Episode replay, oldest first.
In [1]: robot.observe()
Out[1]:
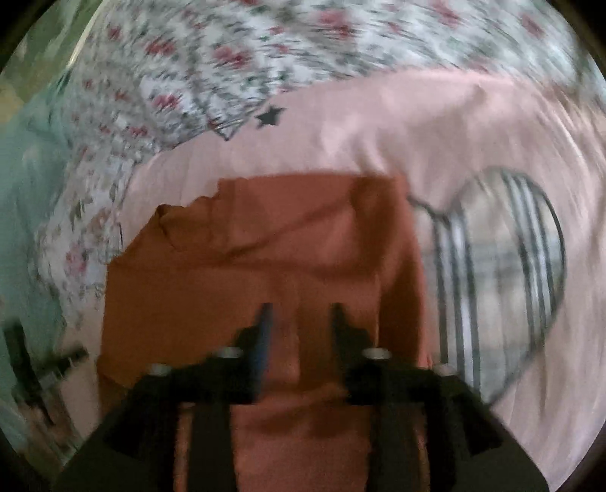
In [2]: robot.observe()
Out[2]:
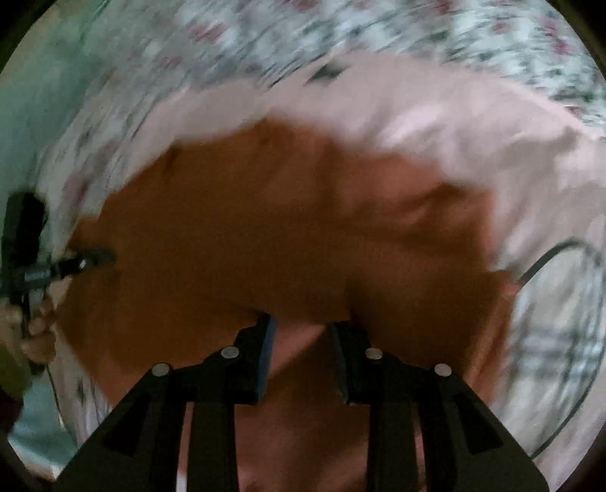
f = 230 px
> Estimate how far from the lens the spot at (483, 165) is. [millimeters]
Around 124 millimeters.
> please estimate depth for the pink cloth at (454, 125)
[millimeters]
139 millimeters or so.
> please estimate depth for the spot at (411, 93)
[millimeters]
The spot at (411, 93) sits about 155 millimeters away.
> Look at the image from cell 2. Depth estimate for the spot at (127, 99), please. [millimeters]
Estimated at 325 millimeters.
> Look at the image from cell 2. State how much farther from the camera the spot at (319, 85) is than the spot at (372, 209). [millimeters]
57 millimeters farther.
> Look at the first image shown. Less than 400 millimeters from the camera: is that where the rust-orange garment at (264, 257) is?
Yes
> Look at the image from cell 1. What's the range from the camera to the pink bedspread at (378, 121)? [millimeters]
Depth: 204 millimeters.
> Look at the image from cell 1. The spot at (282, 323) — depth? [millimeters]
The spot at (282, 323) sits about 174 millimeters away.
